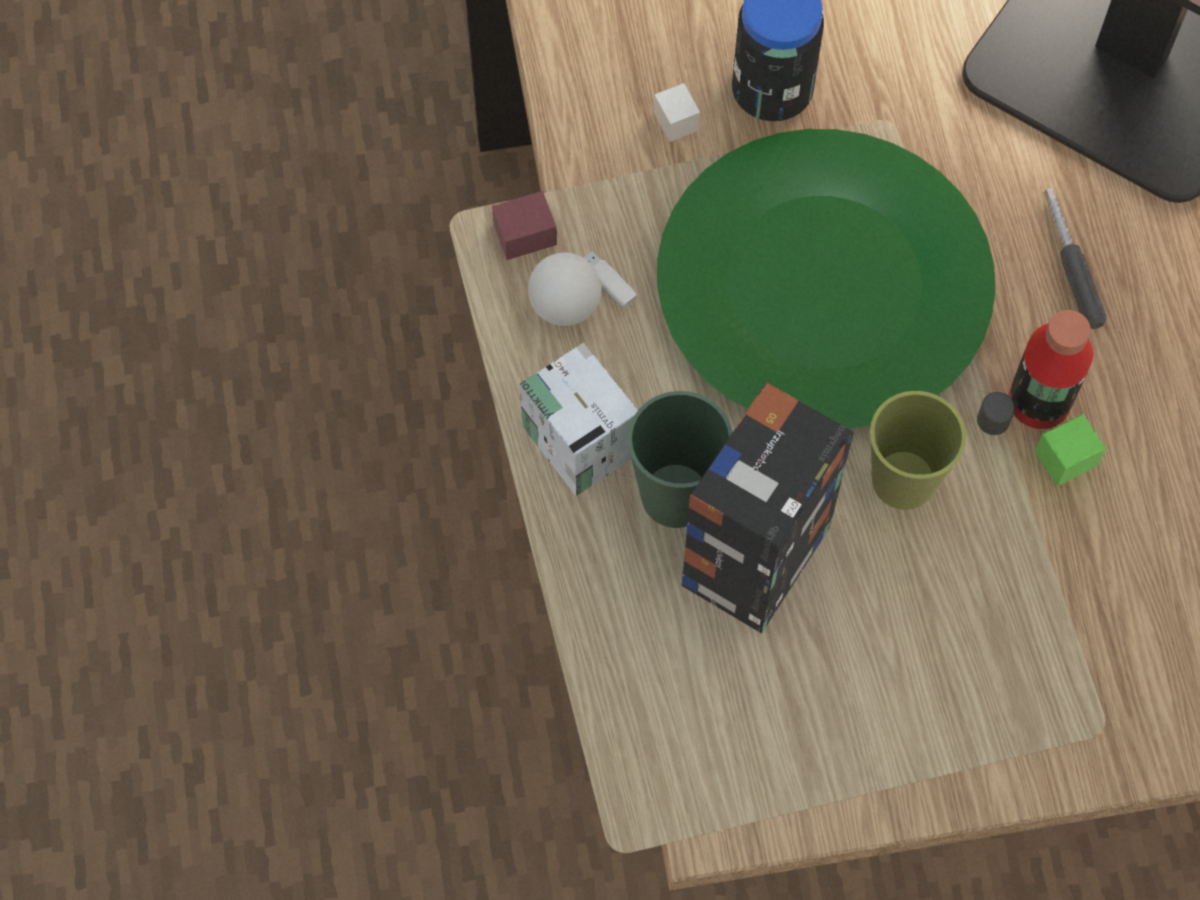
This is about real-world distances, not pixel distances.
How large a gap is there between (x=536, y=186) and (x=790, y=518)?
4.303 feet

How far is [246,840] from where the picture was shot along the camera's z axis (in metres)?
2.481

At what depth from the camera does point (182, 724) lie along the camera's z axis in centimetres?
253.2

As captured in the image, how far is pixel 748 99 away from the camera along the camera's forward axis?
6.117 feet

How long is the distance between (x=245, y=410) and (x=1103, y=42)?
117.3 centimetres

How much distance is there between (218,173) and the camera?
280.6 cm

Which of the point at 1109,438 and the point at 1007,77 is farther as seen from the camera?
the point at 1007,77

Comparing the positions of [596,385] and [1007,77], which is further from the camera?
[1007,77]

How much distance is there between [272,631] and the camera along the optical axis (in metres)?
2.574

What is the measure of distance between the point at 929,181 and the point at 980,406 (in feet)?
0.635

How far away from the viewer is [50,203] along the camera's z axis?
2.789 meters

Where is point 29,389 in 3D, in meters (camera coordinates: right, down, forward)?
(-0.661, -0.070, 2.692)

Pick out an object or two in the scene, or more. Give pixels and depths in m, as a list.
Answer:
- ball (564, 289): 1.765 m
- cylinder (995, 413): 1.753 m

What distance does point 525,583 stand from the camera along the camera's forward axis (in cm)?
259.7

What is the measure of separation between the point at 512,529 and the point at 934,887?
609 millimetres

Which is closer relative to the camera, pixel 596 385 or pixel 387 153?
pixel 596 385

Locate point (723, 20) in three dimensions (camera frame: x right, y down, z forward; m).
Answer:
(0.102, -0.356, 1.926)

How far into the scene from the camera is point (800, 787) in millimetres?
1666
